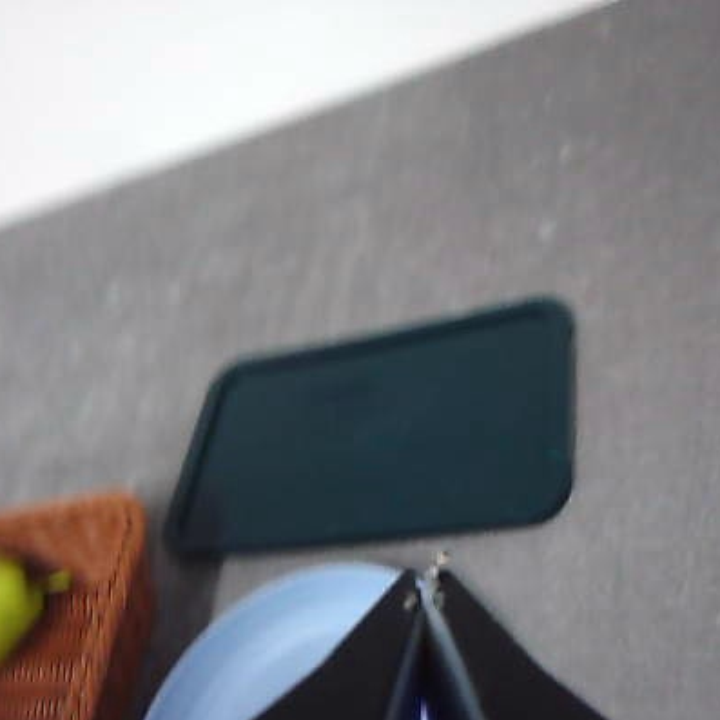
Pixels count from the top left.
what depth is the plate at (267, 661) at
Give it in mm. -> Roughly 444 mm
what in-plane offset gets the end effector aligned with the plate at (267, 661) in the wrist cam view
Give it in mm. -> 86 mm to the left, 204 mm down
